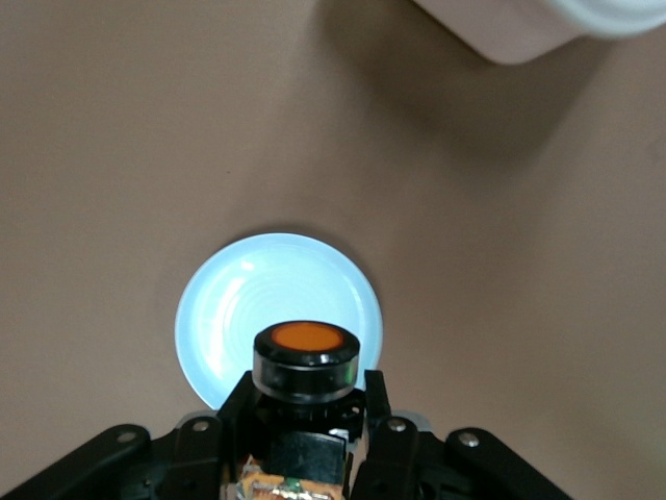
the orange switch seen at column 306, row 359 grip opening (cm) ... 3
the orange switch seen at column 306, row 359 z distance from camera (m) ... 0.12
